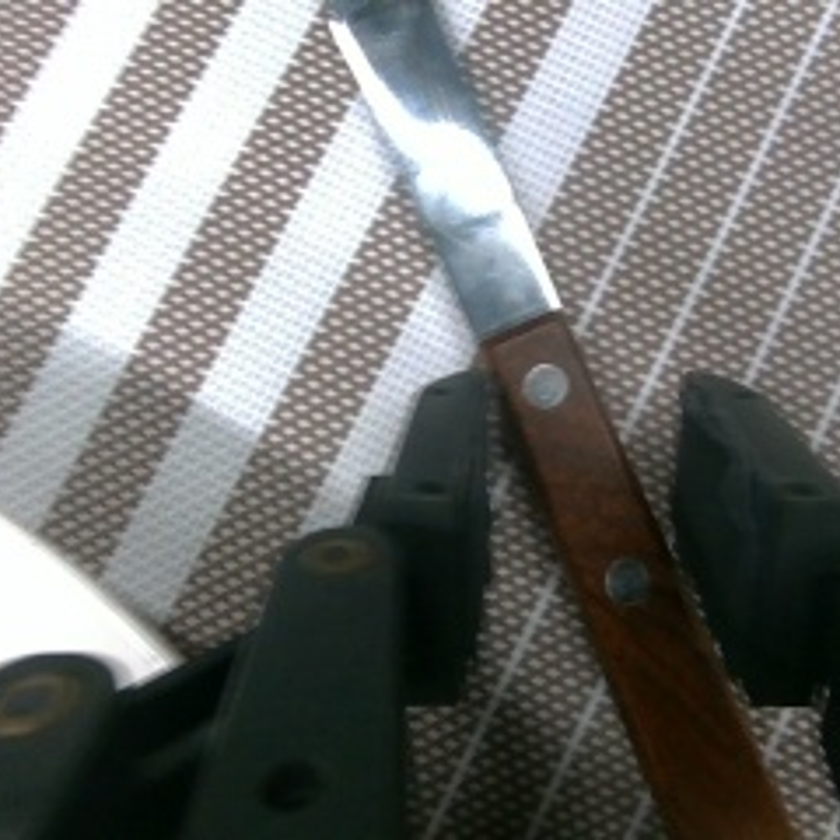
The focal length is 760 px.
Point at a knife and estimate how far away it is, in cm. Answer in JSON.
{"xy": [680, 712], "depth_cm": 8.9}
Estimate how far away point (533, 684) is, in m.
0.11
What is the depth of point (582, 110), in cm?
11.4
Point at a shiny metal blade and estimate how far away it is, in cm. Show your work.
Location: (439, 106)
Edge pixels: (403, 173), (485, 135)
Apparent size = √((485 - 403)² + (173 - 135)²) = 90 px
Actual size ≈ 1.3 cm
Distance = focal length × actual size / apparent size = 760 × 1.3 / 90 = 11.0 cm
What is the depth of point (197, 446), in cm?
11.0
